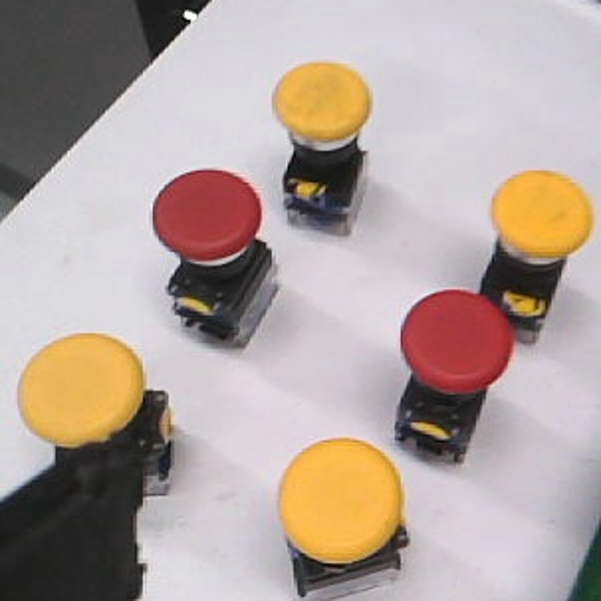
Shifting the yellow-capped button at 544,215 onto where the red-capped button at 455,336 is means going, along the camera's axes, 3.3 cm left, 4.2 cm down and 2.8 cm back.
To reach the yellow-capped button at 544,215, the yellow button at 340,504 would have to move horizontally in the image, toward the right.
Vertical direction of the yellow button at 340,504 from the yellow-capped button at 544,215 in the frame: down
